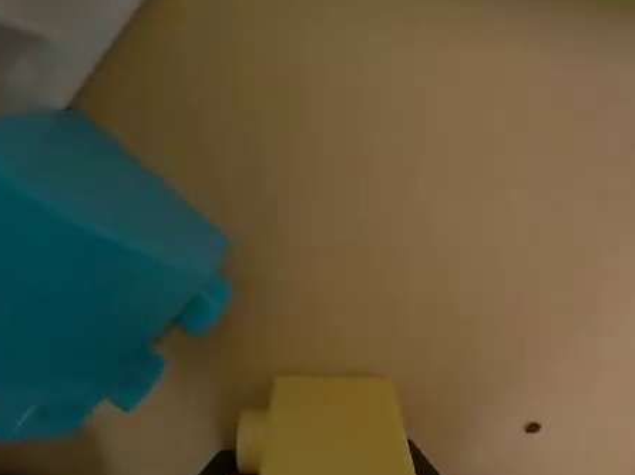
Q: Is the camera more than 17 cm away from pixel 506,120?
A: nope
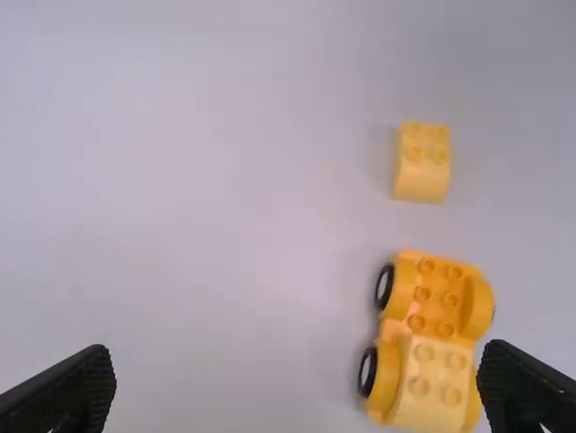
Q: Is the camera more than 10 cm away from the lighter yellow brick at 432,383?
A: yep
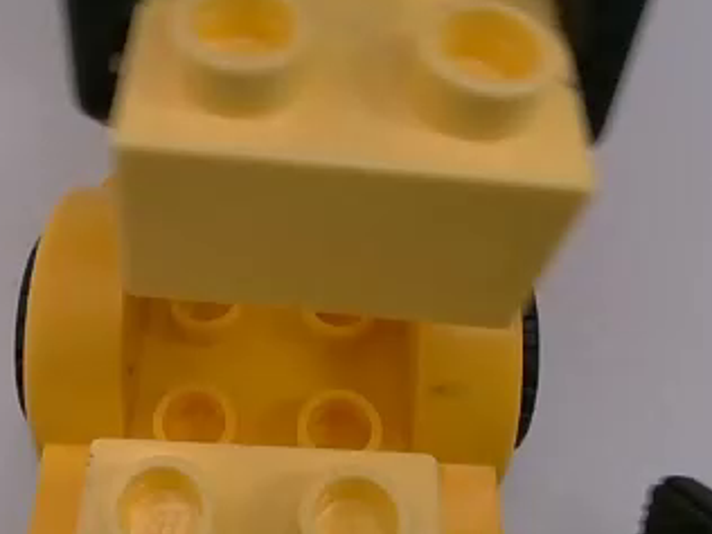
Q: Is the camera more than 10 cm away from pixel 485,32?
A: nope
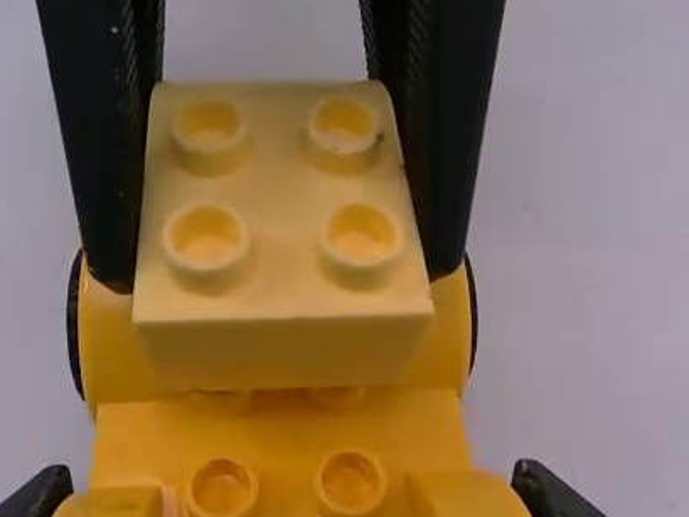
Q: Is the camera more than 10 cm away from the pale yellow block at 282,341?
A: nope
